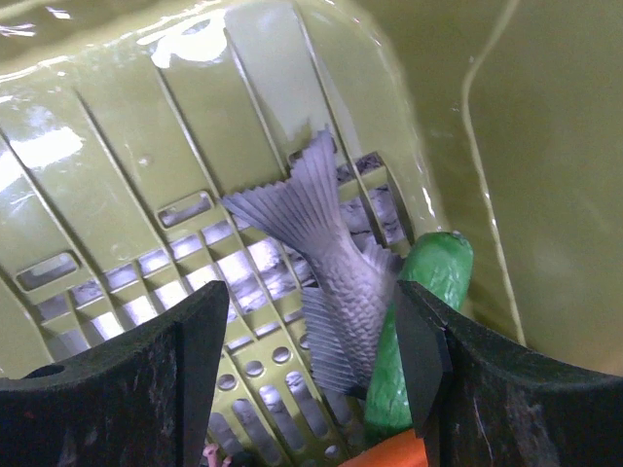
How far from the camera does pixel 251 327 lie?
0.742 ft

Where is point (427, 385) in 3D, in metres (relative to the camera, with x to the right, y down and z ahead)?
(0.028, 0.037, 0.101)

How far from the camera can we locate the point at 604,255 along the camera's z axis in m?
0.140

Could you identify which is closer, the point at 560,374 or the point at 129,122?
the point at 560,374

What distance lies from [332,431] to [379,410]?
7.1 cm

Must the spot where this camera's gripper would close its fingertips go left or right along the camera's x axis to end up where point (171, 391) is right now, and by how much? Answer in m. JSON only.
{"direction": "left", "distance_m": 0.031}

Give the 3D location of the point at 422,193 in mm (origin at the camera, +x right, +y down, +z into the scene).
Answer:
(61, -22, 227)

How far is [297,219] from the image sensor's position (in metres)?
0.196

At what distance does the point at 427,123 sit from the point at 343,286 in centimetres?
9.1

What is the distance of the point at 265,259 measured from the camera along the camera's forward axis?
218 mm

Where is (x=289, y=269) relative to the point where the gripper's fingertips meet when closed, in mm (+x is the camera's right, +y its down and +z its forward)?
(-11, -1, 73)

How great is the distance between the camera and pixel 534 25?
0.403 ft

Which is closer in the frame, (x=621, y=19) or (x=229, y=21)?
(x=621, y=19)

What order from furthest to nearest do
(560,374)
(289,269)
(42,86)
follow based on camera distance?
(289,269) → (42,86) → (560,374)

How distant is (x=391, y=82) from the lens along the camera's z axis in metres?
0.207

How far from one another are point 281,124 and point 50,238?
116mm

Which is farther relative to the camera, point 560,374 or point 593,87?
point 593,87

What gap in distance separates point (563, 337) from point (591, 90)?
116 mm

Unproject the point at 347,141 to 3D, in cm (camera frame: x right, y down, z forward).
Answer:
(1.8, -4.6, 21.0)

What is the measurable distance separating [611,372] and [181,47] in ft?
0.738

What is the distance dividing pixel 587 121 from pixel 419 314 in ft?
0.259

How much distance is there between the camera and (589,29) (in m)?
0.108

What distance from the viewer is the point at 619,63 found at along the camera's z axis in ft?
0.346

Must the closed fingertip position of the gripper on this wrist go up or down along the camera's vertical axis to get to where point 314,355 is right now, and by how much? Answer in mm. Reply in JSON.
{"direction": "down", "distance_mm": 48}

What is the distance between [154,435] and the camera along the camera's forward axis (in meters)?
0.086

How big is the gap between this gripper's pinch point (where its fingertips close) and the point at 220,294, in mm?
32

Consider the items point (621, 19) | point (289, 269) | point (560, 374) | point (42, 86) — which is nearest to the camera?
point (560, 374)
